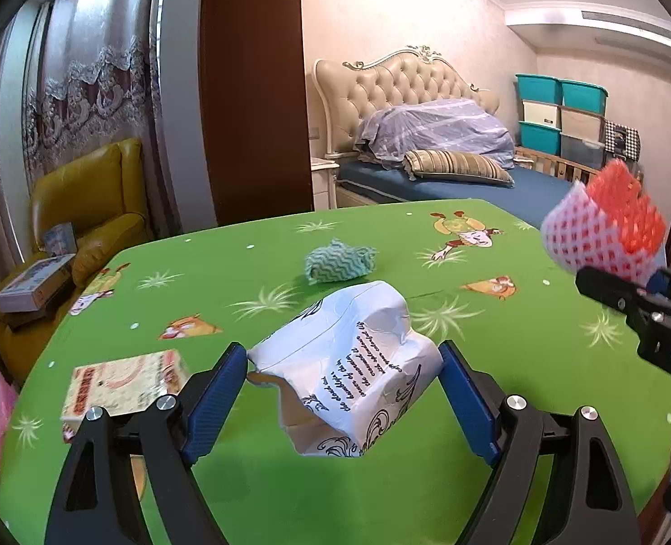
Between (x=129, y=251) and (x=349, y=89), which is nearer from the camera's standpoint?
(x=129, y=251)

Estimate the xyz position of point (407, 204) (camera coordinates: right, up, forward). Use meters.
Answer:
(0.142, 0.134, 0.525)

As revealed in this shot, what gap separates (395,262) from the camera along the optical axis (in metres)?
0.33

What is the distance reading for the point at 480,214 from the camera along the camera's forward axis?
18.61 inches

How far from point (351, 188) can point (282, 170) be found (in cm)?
113.6

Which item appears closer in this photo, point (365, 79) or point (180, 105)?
point (180, 105)

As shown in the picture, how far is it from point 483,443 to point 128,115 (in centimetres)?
189.8

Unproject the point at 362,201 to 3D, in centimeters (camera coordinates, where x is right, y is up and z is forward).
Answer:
(16.3, 43.0, 164.2)

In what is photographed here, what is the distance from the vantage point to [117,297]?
0.31 m

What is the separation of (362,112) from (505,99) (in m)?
2.03

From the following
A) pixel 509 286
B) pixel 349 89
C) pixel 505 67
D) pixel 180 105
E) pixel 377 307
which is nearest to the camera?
pixel 377 307

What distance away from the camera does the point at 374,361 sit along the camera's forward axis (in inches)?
3.67

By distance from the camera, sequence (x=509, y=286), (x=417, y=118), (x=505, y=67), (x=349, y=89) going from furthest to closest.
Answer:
1. (x=505, y=67)
2. (x=349, y=89)
3. (x=417, y=118)
4. (x=509, y=286)

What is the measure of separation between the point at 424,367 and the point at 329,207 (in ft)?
5.54

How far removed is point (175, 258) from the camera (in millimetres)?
395

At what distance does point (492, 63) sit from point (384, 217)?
10.460ft

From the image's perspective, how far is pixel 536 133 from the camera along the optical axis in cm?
229.6

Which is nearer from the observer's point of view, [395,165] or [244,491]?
[244,491]

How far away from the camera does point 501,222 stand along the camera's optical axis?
0.44m

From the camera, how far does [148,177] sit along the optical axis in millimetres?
1300

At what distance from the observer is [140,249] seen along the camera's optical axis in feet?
1.47

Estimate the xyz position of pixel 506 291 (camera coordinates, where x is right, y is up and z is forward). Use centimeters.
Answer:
(18.8, -2.1, 26.5)

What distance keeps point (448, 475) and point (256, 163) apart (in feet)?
2.35
